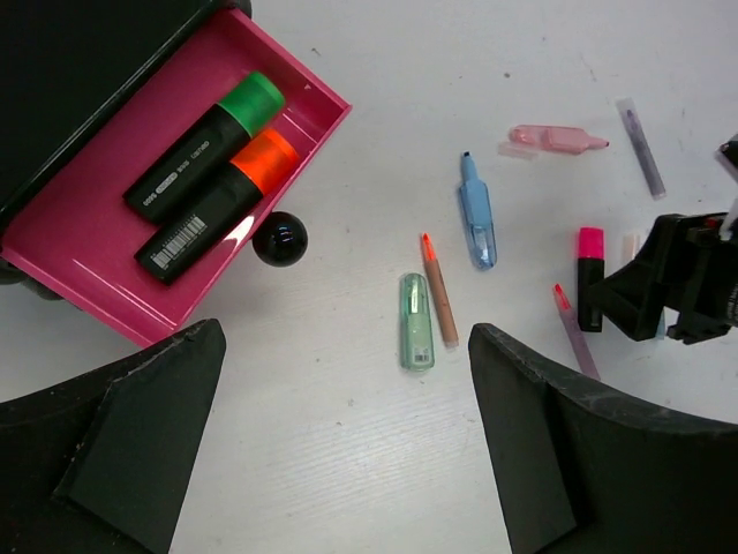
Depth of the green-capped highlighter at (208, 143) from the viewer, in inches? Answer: The camera is 9.7in from the green-capped highlighter at (208, 143).
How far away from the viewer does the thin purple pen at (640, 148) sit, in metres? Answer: Somewhere near 0.502m.
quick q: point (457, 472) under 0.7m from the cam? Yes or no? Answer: Yes
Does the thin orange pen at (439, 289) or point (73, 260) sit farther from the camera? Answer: I think the thin orange pen at (439, 289).
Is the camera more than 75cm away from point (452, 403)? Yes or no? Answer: No
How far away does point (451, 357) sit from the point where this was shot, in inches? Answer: Close to 16.2in.
